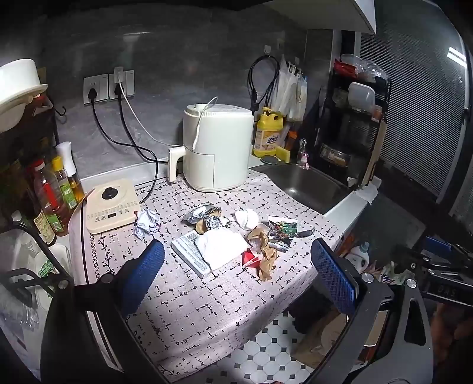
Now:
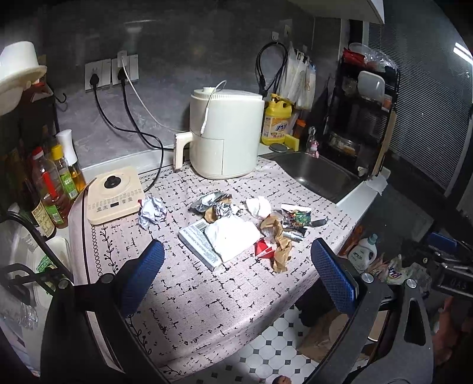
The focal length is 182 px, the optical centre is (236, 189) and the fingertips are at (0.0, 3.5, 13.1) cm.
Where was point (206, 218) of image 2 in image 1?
[197, 230]
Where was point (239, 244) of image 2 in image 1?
[226, 254]
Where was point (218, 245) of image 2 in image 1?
[207, 255]
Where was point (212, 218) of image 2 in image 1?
[202, 229]
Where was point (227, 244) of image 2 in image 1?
[215, 254]
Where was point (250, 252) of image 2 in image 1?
[238, 261]
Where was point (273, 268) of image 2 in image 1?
[258, 277]
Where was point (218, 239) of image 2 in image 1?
[207, 250]
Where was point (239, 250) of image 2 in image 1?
[228, 259]
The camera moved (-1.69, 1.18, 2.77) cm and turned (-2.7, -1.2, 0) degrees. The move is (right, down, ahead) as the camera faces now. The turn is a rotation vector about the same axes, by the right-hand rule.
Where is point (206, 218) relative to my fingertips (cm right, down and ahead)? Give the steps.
In image 1: (197, 230)
Lens distortion: small
With the camera's turn undone = (197, 230) rotated by (2.7, 1.2, 0) degrees = (201, 221)
Parallax in x = 201 - 206 = -5 px, too small to triangulate
Depth ≈ 38.1 cm
Right of the camera ≈ -6.3 cm
Down from the camera ≈ 6.3 cm
Offset = (right, down, depth) - fingertips = (-6.3, 6.3, 38.1) - (0.0, 3.5, 13.1) = (-6.3, 2.8, 25.0) cm
Between the fingers? no
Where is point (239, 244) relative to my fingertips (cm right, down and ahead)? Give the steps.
In image 1: (226, 254)
Lens distortion: small
With the camera's turn undone = (226, 254) rotated by (2.7, 1.2, 0) degrees = (230, 244)
Parallax in x = 230 - 239 = -9 px, too small to triangulate
Depth ≈ 33.9 cm
Right of the camera ≈ 0.5 cm
Down from the camera ≈ 10.6 cm
Offset = (right, down, depth) - fingertips = (0.5, 10.6, 33.9) - (0.0, 3.5, 13.1) = (0.5, 7.1, 20.8) cm
Between the fingers? no
